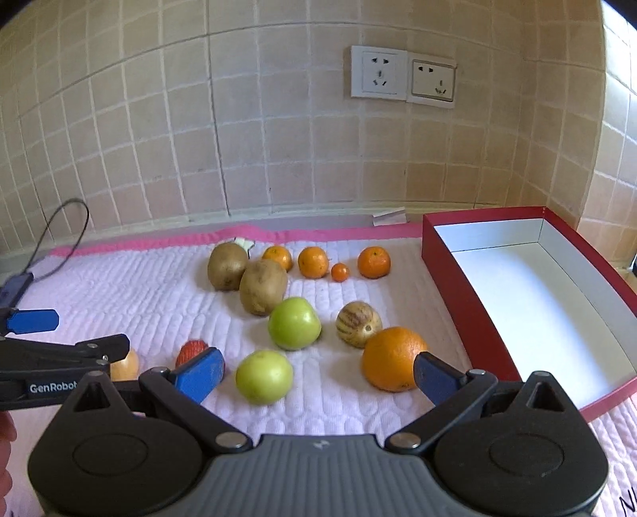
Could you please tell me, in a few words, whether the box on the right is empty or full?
Empty
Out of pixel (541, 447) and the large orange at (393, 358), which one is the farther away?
the large orange at (393, 358)
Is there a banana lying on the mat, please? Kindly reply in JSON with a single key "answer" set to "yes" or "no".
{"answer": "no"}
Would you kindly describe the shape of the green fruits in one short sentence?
The green fruits are round.
